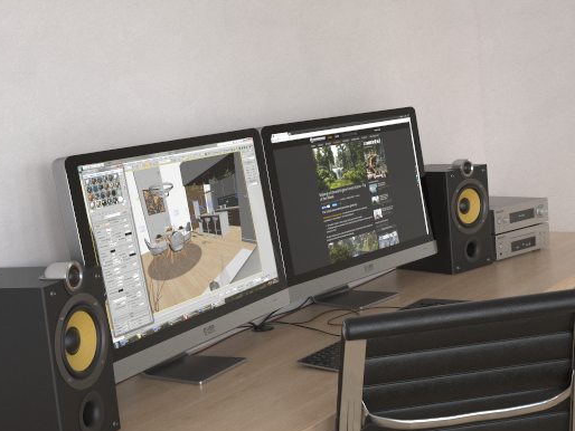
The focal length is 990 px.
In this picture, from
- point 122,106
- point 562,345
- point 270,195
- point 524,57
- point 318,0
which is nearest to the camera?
point 562,345

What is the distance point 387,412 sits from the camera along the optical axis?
176 cm

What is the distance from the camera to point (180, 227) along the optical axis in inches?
86.9

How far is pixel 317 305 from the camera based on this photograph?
2856 millimetres

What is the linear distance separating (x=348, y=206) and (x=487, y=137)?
4.10ft

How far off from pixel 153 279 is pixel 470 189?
1.37 metres

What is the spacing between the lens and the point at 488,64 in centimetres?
380

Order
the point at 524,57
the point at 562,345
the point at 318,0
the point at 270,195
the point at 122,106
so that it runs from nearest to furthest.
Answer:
the point at 562,345 < the point at 122,106 < the point at 270,195 < the point at 318,0 < the point at 524,57

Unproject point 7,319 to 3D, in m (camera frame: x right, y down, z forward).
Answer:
(-0.49, 0.18, 1.73)

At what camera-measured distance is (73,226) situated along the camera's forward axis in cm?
193

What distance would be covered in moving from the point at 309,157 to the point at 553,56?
140cm

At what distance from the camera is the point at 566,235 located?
12.0ft

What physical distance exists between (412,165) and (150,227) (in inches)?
45.3

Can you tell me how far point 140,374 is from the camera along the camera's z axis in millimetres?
2295

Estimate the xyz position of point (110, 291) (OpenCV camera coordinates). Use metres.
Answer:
(-0.36, 0.15, 1.99)

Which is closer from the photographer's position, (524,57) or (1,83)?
(1,83)

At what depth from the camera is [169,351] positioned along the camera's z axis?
212cm

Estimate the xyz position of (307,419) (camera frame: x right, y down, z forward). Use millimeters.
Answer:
(37, 389, 1883)

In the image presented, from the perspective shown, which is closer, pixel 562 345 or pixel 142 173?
pixel 562 345

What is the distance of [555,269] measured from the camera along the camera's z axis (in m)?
3.05

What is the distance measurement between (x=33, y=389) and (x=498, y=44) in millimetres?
2557

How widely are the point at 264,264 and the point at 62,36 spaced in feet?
2.46

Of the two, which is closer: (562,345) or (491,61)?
(562,345)
